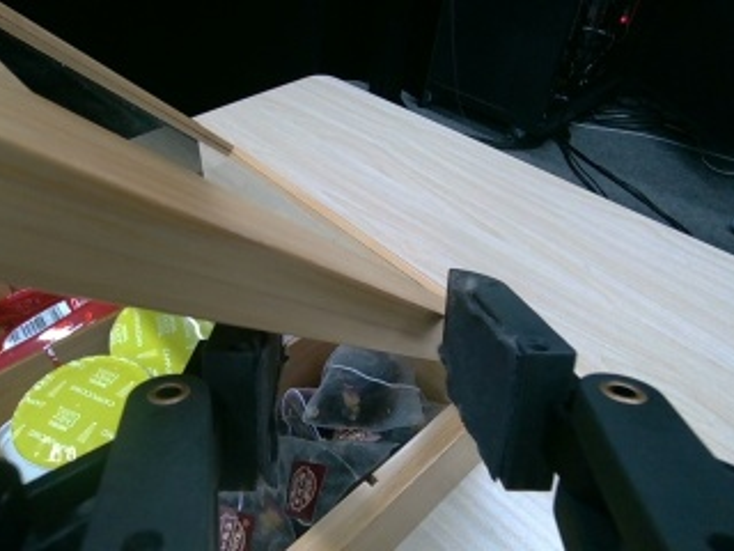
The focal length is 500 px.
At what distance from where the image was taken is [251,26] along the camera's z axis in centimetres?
129.9

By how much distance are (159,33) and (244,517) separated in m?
1.191

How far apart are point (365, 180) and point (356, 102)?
6.39 inches

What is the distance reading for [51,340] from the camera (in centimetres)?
22.1

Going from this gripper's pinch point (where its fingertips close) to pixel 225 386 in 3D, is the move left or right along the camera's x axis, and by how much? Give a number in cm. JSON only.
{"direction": "left", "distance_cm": 1.9}

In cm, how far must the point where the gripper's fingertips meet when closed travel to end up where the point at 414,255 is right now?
27.7

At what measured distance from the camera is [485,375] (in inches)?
3.27

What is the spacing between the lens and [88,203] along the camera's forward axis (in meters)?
0.046

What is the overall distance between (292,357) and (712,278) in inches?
13.16

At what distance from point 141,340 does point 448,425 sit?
140 millimetres

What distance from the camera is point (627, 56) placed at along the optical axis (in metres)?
1.954

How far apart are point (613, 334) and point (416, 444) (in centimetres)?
21.0

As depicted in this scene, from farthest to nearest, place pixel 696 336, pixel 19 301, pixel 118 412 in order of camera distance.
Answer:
pixel 696 336 > pixel 19 301 > pixel 118 412

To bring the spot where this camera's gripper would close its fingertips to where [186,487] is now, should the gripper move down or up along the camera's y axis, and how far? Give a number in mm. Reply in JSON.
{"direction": "down", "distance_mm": 16}

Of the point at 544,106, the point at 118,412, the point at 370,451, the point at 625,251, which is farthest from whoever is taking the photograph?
the point at 544,106

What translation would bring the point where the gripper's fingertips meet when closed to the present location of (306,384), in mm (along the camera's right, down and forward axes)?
(-27, 45, 122)

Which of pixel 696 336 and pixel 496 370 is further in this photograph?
pixel 696 336

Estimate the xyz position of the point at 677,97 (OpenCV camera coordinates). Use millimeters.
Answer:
(1047, -604, 1785)

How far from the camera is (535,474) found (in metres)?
0.079

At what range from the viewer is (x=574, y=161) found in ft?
5.781

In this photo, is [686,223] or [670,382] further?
[686,223]

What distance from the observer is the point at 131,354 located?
0.215m

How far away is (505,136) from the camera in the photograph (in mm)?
1809

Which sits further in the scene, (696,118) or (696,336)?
(696,118)

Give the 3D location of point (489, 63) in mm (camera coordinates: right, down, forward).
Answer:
(391, -686, 1648)

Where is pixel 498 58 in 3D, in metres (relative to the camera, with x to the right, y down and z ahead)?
(0.415, -0.690, 1.626)

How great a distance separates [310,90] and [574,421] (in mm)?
579
